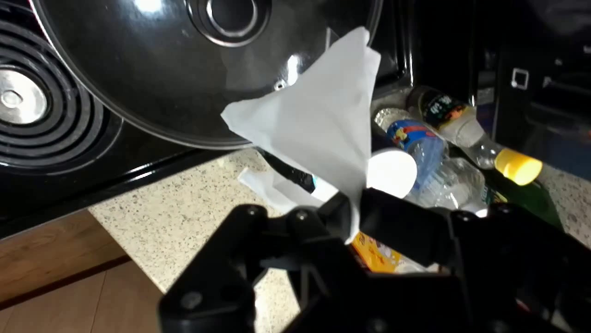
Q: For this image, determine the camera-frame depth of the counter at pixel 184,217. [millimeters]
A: Its depth is about 528 millimeters.
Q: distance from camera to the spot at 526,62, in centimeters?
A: The camera is 26.7 centimeters from the spot at 526,62.
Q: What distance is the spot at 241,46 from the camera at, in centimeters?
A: The spot at 241,46 sits about 35.0 centimeters away.
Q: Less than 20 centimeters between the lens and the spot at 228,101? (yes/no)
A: no
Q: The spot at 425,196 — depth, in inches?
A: The depth is 16.6 inches.
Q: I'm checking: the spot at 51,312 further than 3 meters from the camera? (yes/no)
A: no
